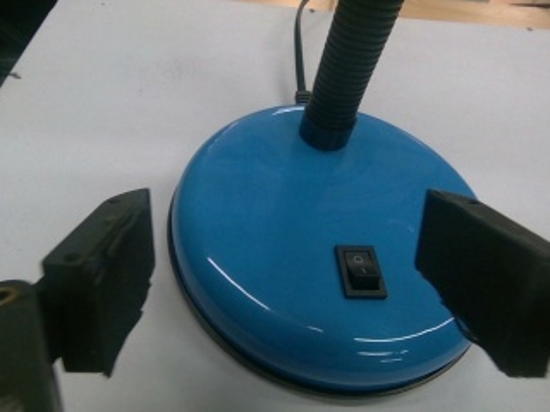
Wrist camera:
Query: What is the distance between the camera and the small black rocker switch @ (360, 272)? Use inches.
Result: Roughly 5.4 inches from the viewpoint.
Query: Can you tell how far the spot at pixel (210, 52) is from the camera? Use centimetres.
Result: Roughly 26.2 centimetres.
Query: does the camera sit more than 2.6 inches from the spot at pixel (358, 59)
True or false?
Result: true
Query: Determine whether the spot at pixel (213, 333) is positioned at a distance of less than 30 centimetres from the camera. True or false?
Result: true
